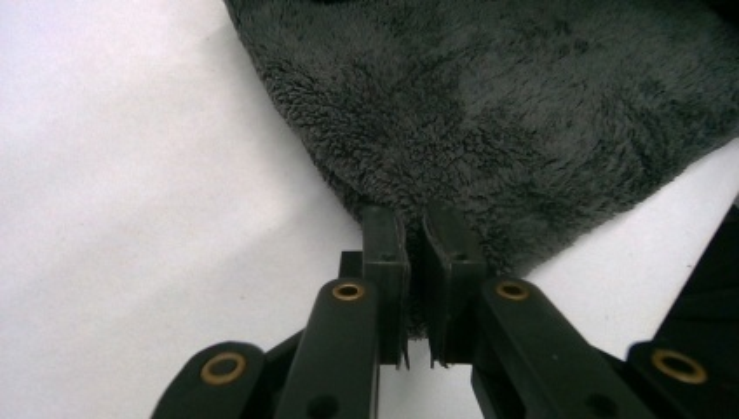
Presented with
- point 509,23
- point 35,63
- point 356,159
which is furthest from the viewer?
point 509,23

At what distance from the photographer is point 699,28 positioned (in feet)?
0.57

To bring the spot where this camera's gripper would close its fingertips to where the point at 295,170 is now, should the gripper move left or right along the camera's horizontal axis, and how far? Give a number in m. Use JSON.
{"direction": "left", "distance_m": 0.035}

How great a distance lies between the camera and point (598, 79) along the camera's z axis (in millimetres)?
150

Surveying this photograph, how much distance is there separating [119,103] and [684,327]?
258 mm

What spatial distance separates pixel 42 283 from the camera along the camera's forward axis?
102mm

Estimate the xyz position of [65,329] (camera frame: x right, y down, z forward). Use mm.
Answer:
(-81, 32, 100)

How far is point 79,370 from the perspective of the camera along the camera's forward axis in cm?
9.7

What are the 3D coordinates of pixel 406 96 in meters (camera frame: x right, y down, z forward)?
(0.012, -0.036, 0.121)

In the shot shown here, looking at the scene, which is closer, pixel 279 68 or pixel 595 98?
pixel 279 68

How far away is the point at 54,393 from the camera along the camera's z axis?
0.310 feet

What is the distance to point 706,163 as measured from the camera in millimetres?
161

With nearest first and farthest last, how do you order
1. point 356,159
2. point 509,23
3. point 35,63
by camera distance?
point 356,159
point 35,63
point 509,23

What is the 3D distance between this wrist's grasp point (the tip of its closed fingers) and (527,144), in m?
0.05

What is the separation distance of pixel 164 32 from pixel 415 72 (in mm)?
93

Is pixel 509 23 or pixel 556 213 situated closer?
pixel 556 213

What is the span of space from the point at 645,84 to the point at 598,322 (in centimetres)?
10.0

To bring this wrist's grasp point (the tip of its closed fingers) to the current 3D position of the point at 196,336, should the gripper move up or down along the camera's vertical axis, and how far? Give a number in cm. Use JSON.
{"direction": "down", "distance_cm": 2.8}

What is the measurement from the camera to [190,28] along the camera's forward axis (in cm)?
14.0

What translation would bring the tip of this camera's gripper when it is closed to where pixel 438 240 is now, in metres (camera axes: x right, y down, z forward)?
(0.005, -0.001, -0.031)

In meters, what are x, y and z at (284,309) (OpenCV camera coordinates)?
(-0.025, 0.029, 0.111)

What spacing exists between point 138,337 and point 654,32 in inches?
9.23

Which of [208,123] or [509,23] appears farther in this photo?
[509,23]

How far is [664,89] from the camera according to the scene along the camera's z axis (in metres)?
0.15

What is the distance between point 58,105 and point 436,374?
0.15 m

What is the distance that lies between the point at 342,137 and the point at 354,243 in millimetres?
34

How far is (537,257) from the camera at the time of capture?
0.361 ft
